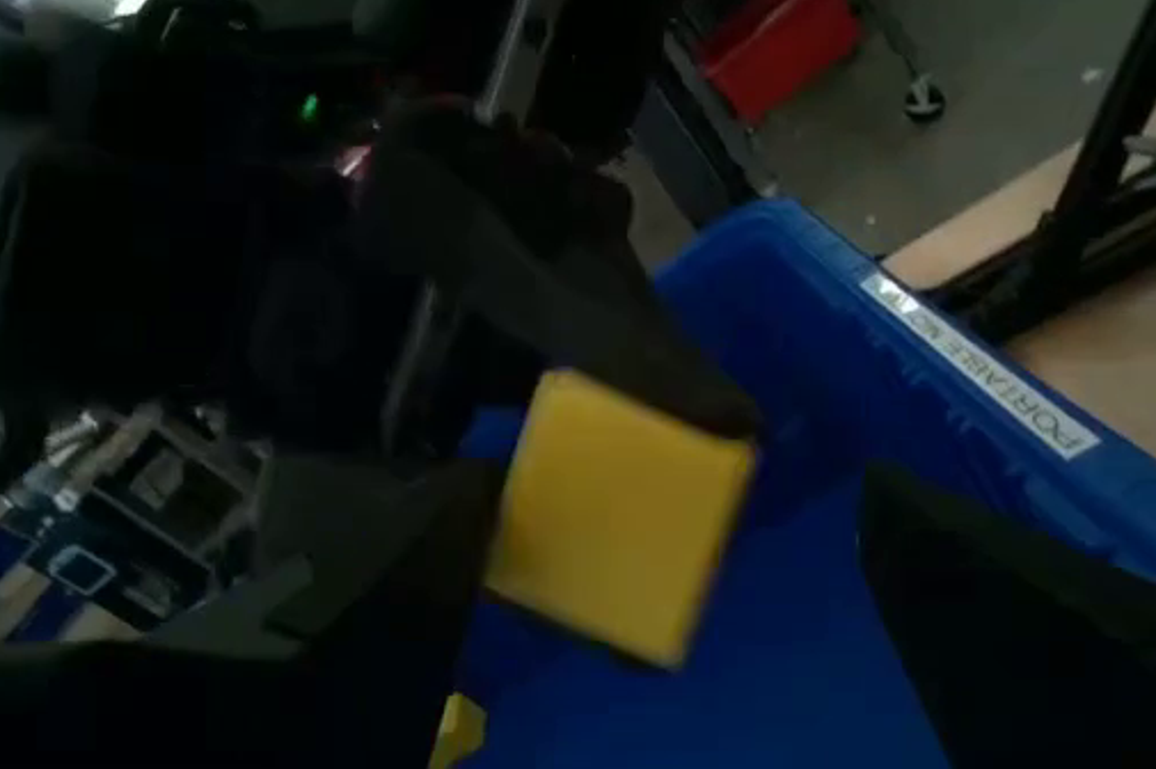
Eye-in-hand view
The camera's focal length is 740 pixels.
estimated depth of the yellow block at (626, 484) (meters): 0.108
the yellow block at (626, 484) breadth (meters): 0.033
